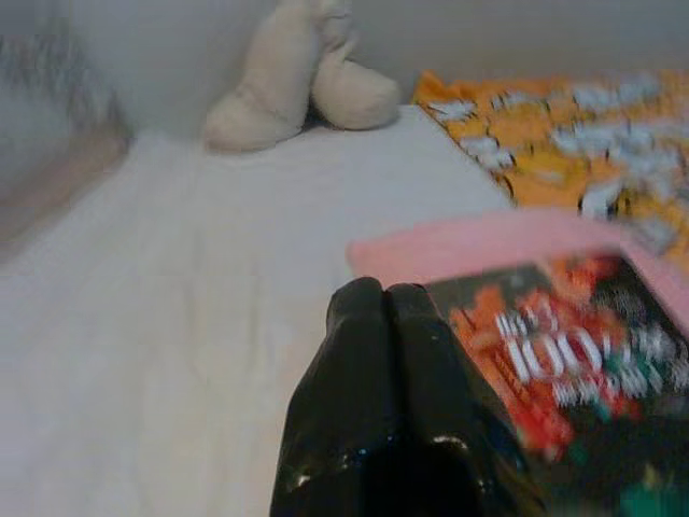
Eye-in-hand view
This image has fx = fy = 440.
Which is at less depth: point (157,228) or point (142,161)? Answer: point (157,228)
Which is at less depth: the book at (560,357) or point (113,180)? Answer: the book at (560,357)
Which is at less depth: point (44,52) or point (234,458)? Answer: point (234,458)
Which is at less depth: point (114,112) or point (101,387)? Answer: point (101,387)
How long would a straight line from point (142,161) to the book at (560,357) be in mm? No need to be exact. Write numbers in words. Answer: one thousand thirty-four millimetres
